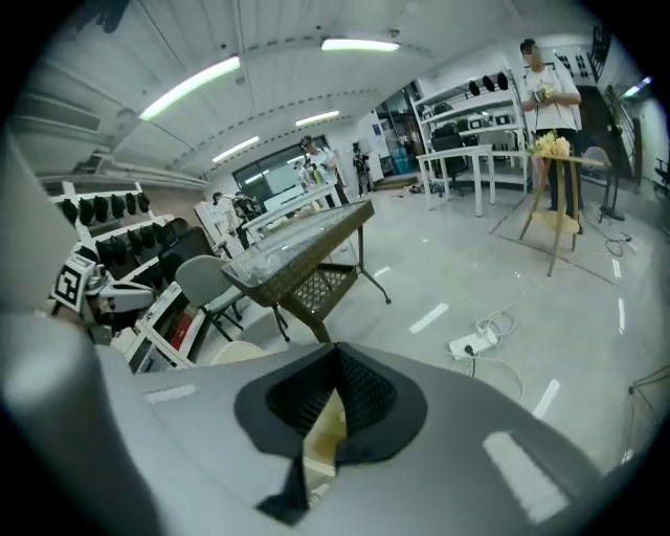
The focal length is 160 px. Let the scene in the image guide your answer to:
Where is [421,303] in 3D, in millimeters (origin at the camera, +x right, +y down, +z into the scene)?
(518, 231, 897)

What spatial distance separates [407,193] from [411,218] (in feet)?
5.664

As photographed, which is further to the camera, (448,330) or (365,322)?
(365,322)

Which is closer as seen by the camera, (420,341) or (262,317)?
(420,341)

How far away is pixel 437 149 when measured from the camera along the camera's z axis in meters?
2.120

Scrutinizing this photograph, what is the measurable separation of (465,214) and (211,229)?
5321 mm

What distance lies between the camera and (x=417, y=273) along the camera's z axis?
3.679ft

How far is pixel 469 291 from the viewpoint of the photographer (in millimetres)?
808

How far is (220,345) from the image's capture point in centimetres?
120.9

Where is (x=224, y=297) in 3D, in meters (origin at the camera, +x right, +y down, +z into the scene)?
(-0.801, 0.229, 0.980)

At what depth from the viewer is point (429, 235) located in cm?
150.2

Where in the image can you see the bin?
(326, 430)

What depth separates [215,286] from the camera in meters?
0.766

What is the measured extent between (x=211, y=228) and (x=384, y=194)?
4.774 m

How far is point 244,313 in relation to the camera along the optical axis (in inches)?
60.18

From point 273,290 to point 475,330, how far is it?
924 mm

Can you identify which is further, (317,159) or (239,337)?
(317,159)

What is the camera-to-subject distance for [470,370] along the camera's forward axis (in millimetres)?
490
